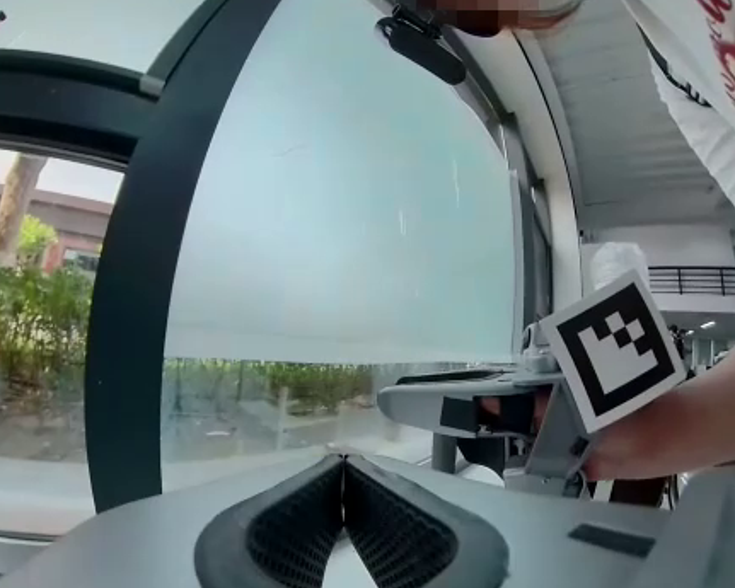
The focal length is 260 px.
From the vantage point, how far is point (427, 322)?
0.74 metres

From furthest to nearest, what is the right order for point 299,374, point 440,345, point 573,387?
point 440,345 → point 299,374 → point 573,387

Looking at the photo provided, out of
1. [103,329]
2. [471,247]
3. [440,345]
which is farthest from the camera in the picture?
[471,247]

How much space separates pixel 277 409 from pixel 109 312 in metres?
0.33

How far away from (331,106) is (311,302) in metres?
0.46

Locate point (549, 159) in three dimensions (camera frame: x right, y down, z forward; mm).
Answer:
(1726, -1301, 2096)

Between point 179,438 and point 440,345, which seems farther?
point 440,345

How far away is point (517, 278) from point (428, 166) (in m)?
1.01

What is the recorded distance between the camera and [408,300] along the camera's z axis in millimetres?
680

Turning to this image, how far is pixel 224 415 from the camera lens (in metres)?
0.35

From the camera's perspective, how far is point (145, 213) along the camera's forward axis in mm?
202

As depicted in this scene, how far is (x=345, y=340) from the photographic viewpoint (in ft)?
1.72

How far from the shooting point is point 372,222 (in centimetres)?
59.8

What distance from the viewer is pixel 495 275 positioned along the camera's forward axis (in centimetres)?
119.3

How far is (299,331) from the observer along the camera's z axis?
0.45 meters

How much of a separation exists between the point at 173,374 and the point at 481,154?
148.2 centimetres

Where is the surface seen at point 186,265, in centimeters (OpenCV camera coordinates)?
(-26.0, -4.9, 32.1)

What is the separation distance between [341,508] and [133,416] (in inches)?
9.30

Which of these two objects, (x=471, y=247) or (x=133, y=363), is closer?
(x=133, y=363)

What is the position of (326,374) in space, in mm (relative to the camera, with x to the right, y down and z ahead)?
(-85, 168, 512)

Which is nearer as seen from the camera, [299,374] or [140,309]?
[140,309]

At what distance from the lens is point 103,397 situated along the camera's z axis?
0.15m

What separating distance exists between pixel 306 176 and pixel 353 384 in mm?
460
